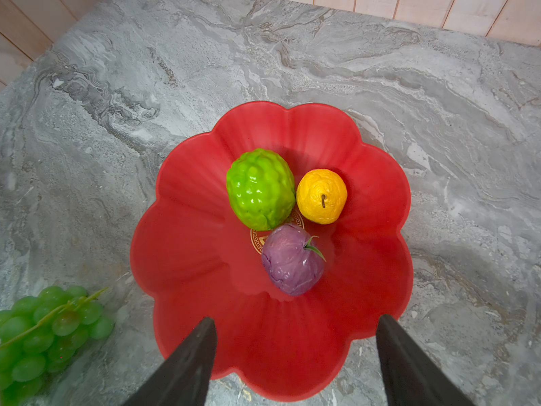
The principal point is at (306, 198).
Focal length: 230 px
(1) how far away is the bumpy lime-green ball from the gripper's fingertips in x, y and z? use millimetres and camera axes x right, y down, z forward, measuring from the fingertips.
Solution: (-27, -58, 100)
